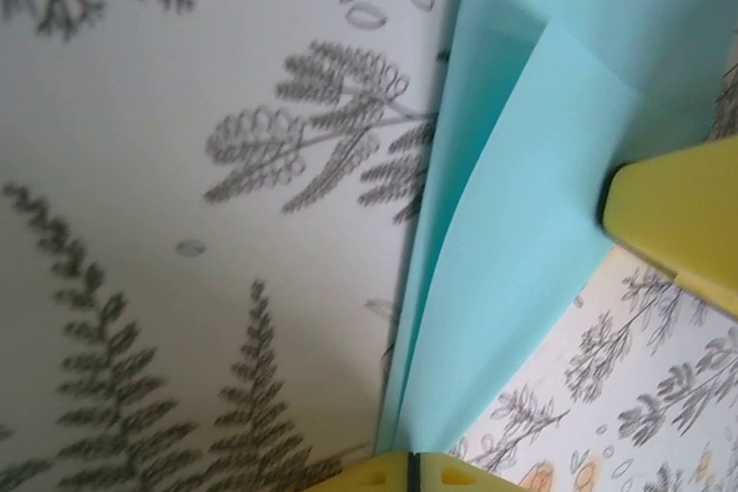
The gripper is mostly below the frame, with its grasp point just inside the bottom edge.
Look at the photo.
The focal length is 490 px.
Moving straight along its axis, the tool tip reaches the level of the layers at (x=511, y=238) after 2 cm.
You point straight at the layers at (x=511, y=238) after moving 2 cm right and 4 cm up.
